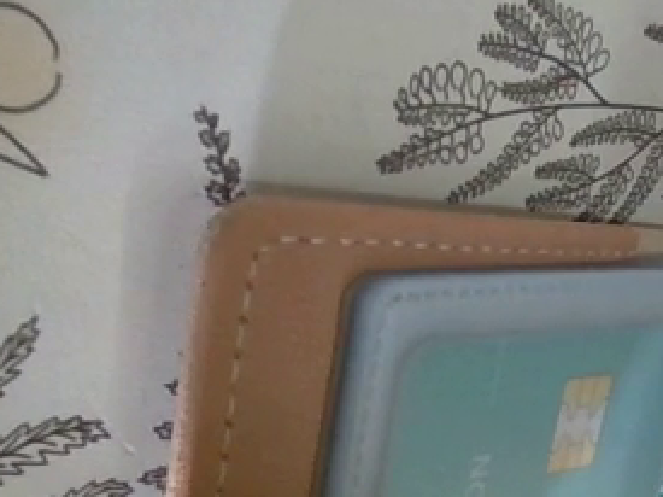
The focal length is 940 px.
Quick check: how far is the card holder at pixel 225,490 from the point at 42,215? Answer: It's about 2.8 centimeters.
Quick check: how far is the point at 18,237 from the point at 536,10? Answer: It's about 5.7 centimeters.
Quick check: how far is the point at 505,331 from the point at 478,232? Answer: It's about 1.0 centimeters.
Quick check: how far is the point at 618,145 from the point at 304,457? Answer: It's about 5.6 centimeters.
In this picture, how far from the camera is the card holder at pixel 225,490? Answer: Roughly 8.1 centimeters.
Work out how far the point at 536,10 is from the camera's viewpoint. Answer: Somewhere near 9.9 centimeters.
